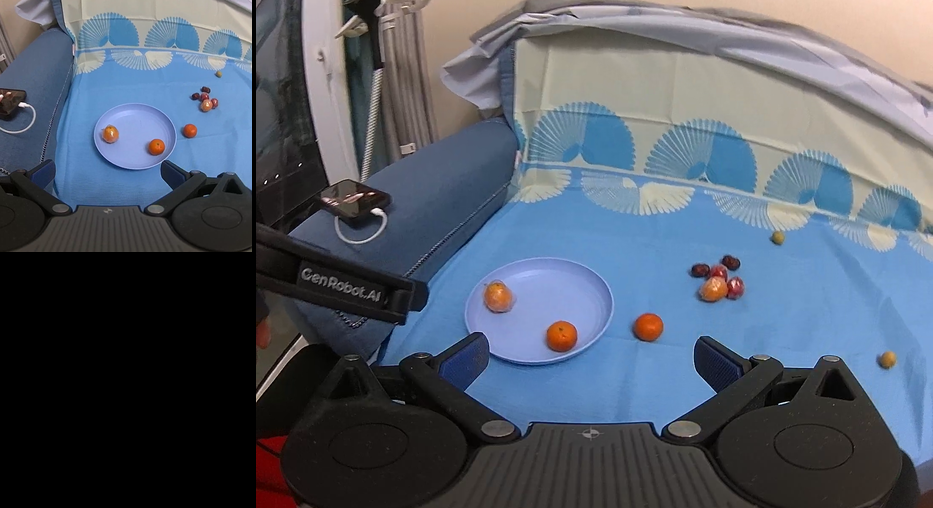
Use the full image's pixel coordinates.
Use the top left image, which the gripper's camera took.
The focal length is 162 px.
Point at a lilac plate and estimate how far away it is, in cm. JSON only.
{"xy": [135, 115], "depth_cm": 43.9}
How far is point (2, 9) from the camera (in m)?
0.648
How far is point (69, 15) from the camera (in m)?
0.578
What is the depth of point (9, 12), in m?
0.673
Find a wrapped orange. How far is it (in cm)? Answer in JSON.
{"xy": [111, 134], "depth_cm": 37.3}
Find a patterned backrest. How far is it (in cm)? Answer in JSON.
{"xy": [157, 20], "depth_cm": 57.8}
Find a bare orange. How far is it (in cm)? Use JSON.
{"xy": [156, 146], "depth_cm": 34.6}
